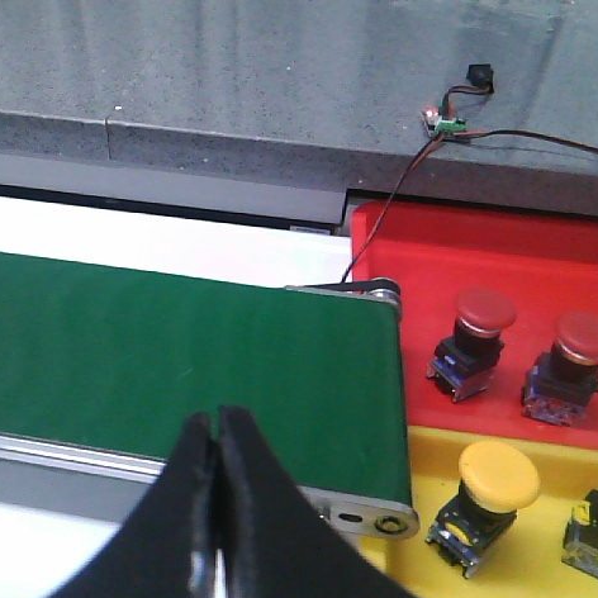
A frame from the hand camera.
Q1. If this photo were turned upside down, would the yellow button @ (x=501, y=478) show up to the right or left of the green conveyor belt @ (x=19, y=345)?
[1] right [2] left
A1. 2

Q2. If the yellow button @ (x=501, y=478) and the green conveyor belt @ (x=19, y=345) swapped places, on which side of the yellow button @ (x=501, y=478) would the green conveyor belt @ (x=19, y=345) then be in the image, right or left?
[1] left [2] right
A2. 2

Q3. With sorted(objs, key=lambda o: o.x), would the red tray @ (x=554, y=265) appear after or before a detection at the image's centre column?
[1] before [2] after
A3. 2

Q4. Does the right side of the frame lie nearer to the red tray @ (x=554, y=265) than the left side does?
[1] no [2] yes
A4. 2

